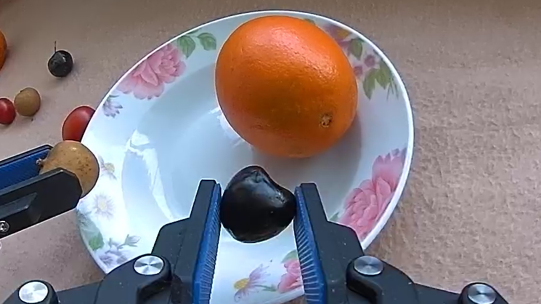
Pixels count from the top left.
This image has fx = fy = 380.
Cutting away the image from the top down, is the small brown fruit at [73, 157] gone before the orange at [285, 79]? no
Would a gripper starting at the right edge of the image have more or less risk of hitting the red tomato at [73, 127] than one at the left edge? less
If someone denied that the orange at [285, 79] is farther from the camera than the red tomato at [73, 127], would they be wrong or right? right
If the red tomato at [73, 127] swapped spots with whatever lies at the centre of the frame, would the centre item head left or right? left
From the camera's view, a person staring at the small brown fruit at [73, 157] hears 'look at the orange at [285, 79]'. Which way do they turn, right or left? right
